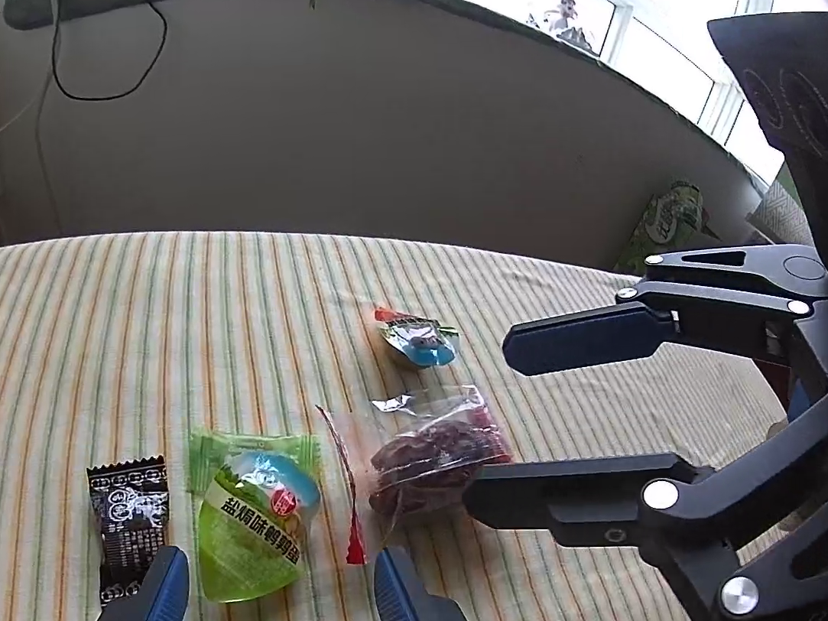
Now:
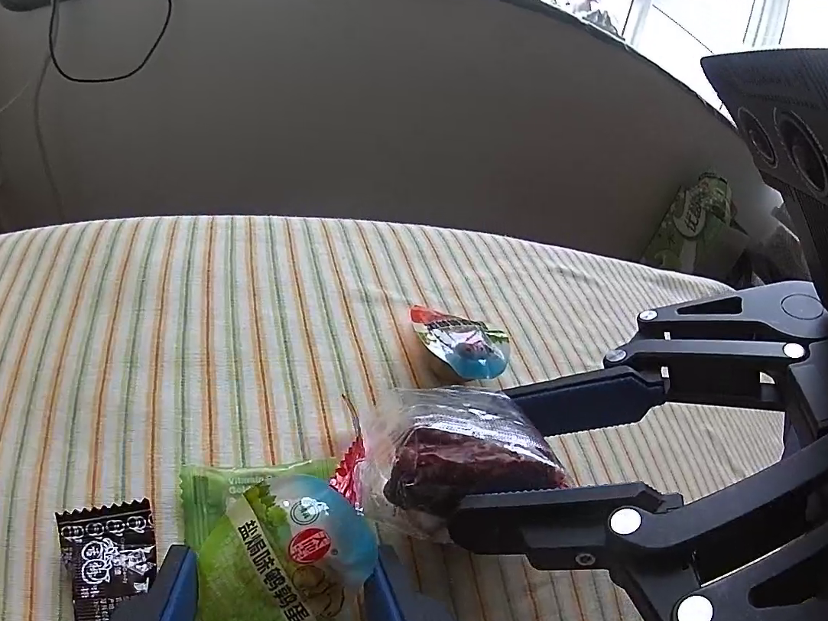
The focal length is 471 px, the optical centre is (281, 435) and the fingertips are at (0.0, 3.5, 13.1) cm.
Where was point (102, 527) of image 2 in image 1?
[125, 478]
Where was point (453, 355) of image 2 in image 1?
[408, 346]
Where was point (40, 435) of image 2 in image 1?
[68, 411]
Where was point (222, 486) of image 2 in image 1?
[223, 446]
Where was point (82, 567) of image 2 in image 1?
[109, 509]
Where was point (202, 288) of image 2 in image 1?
[201, 292]
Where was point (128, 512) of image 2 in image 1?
[146, 466]
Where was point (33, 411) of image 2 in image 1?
[60, 391]
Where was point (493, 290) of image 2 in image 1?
[450, 294]
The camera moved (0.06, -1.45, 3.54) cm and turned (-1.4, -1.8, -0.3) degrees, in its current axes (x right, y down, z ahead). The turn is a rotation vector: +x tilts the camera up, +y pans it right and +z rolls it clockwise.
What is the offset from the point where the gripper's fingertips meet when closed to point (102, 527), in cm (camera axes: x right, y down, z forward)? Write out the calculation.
In image 1: (125, 478)
Lens distortion: small
With the camera's turn undone = (125, 478) rotated by (1.4, 1.8, 0.3) degrees = (141, 465)
Disparity in y = 465 - 527 = -62 px
Pixels from centre = 465 - 435 = 30 px
Depth = (focal length · move down - pixels from centre · move ahead) / disparity = (471 · (-1.45) - 30 · 3.54) / (-62) = (-682.95 - 106.2) / (-62) = -789.15 / (-62) = 12.7 cm
Right of the camera ≈ -5.2 cm
Down from the camera ≈ 2.7 cm
From the fingertips = (right, down, depth) - fingertips = (-5.2, 2.7, 12.7) - (0.0, 3.5, 13.1) = (-5.2, -0.8, -0.4) cm
Between the fingers? no
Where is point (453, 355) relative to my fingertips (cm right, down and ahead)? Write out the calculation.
In image 1: (408, 346)
Lens distortion: too large to triangulate
Depth by eye ≈ 15.5 cm
Right of the camera ≈ 6.0 cm
Down from the camera ≈ -2.8 cm
From the fingertips = (right, down, depth) - fingertips = (6.0, -2.8, 15.5) - (0.0, 3.5, 13.1) = (6.0, -6.3, 2.4) cm
Between the fingers? no
